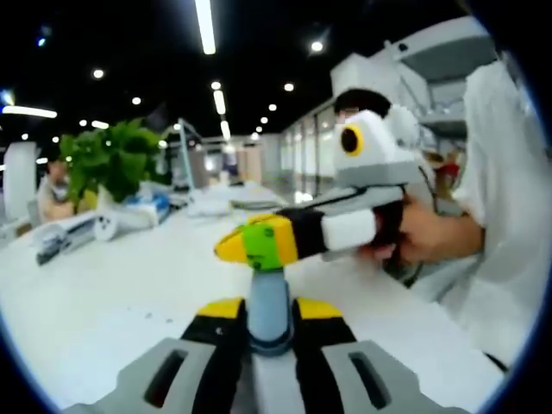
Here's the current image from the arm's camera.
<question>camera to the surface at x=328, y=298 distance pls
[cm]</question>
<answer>14.1</answer>
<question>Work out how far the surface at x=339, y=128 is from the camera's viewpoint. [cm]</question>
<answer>15.3</answer>
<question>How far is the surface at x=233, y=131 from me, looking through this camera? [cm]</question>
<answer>625.8</answer>
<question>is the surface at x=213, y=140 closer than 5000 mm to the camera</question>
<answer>No.</answer>
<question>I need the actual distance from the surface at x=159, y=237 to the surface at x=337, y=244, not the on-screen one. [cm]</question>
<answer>30.3</answer>
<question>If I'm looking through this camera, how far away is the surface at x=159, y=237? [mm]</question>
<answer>282</answer>
